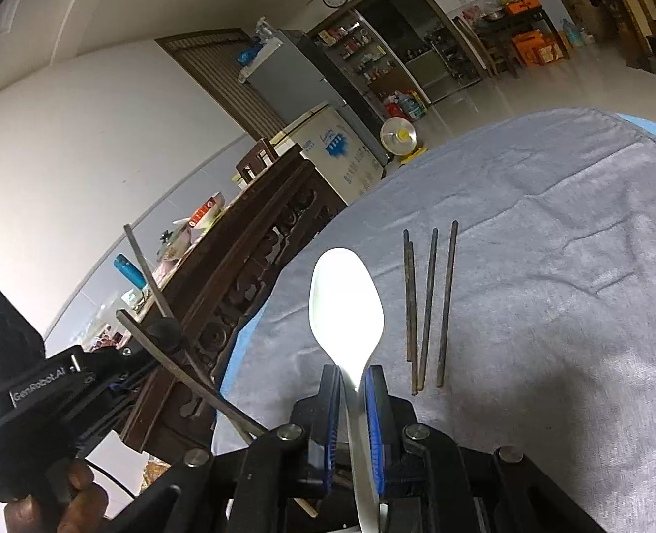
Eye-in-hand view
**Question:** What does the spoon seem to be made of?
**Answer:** The spoon looks like it is made of plastic.

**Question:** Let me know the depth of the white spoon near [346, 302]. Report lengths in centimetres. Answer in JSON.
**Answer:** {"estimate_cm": 13}

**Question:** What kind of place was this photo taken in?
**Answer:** A room in a home

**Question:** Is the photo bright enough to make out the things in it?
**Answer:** Yes, the scene is well lit and the main objects are easy to make out.

